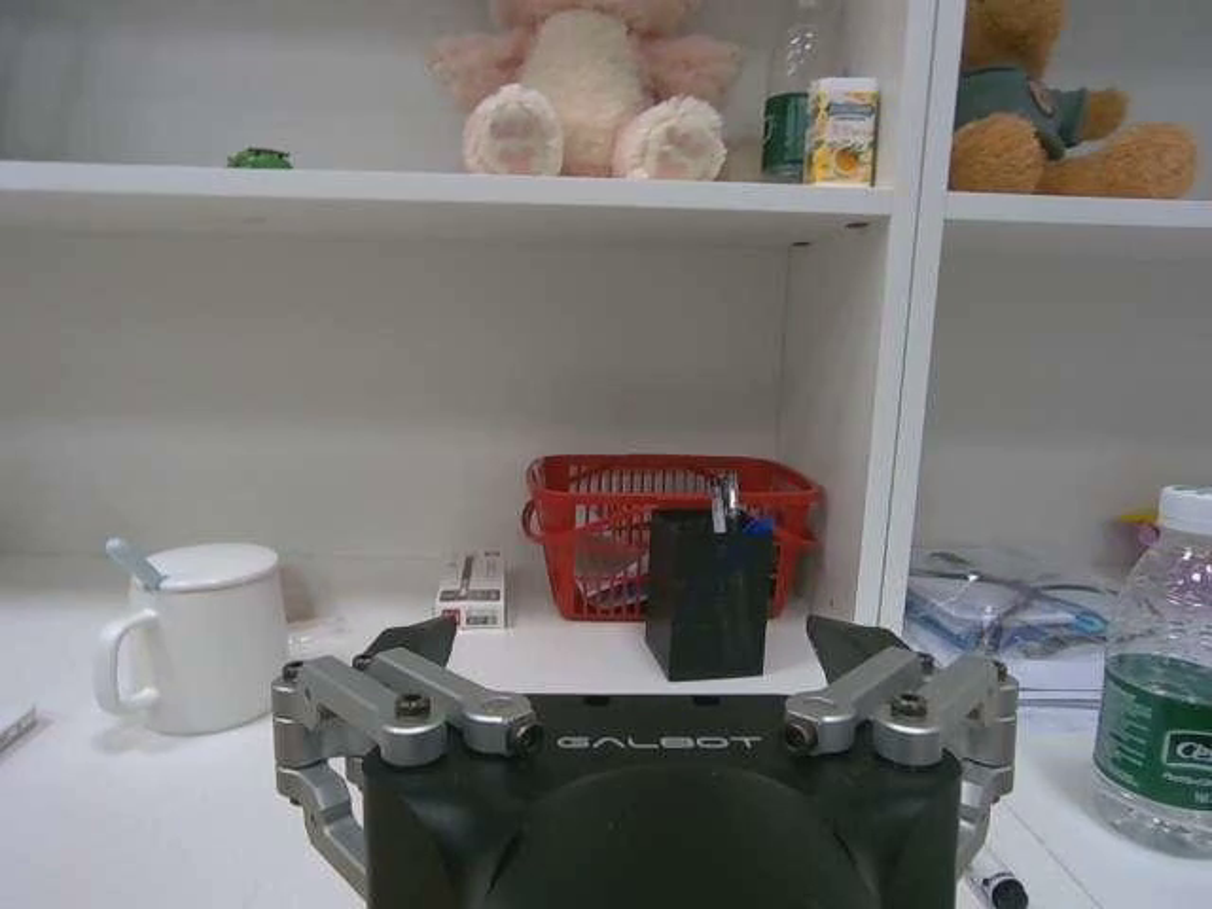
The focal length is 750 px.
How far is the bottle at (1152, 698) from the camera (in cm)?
36.5
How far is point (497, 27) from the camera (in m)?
0.631
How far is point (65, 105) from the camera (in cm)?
69.2
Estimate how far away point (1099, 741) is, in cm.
38.2
